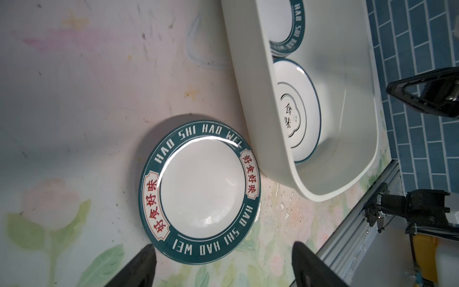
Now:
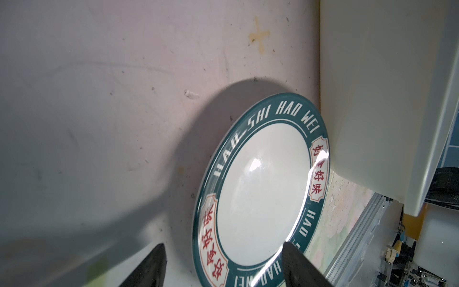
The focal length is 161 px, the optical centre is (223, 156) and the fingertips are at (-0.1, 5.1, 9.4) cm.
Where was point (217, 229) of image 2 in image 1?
[161, 199]
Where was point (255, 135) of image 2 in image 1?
[188, 143]
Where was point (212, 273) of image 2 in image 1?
[153, 225]
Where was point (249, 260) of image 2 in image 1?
[190, 233]
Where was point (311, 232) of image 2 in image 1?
[250, 223]
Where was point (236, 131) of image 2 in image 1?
[169, 137]
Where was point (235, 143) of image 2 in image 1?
[171, 145]
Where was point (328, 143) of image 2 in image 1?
[253, 154]
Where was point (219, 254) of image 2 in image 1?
[161, 217]
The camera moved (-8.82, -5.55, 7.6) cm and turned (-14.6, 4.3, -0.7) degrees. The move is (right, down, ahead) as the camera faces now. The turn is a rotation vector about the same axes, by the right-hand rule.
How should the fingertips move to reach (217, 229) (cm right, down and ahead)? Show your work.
In image 1: (161, 199)
Lens distortion: small
Without the rotation = (161, 199) rotated by (14.6, -4.3, 0.7) degrees = (149, 157)
Parallax in y = 157 - 229 = -72 px
Pixels from centre = 157 - 156 = 1 px
Depth = (focal length * move down - pixels from centre * move ahead) / parallax = (161 * (-5.55) - 1 * 7.6) / (-72) = (-893.55 - 7.6) / (-72) = -901.15 / (-72) = 12.5 cm
Right of the camera: about -0.4 cm
Down from the camera: about 5.3 cm
Offset = (right, down, depth) - fingertips = (-0.4, 5.3, 12.5) - (-0.1, 5.1, 9.4) = (-0.3, 0.2, 3.1) cm
Between the fingers? no
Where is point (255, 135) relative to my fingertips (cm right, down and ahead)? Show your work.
In image 1: (188, 143)
Lens distortion: small
Without the rotation = (188, 143) rotated by (14.6, -4.3, 0.7) degrees = (173, 99)
Parallax in x = 173 - 255 = -82 px
Pixels from centre = 173 - 223 = -50 px
Depth = (focal length * move right - pixels from centre * move ahead) / parallax = (161 * (-8.82) - (-50) * 7.6) / (-82) = (-1420.02 - (-380)) / (-82) = -1040.02 / (-82) = 12.7 cm
Right of the camera: about 2.5 cm
Down from the camera: about -1.5 cm
Offset = (right, down, depth) - fingertips = (2.5, -1.5, 12.7) - (-0.1, 5.1, 9.4) = (2.6, -6.6, 3.3) cm
Between the fingers? no
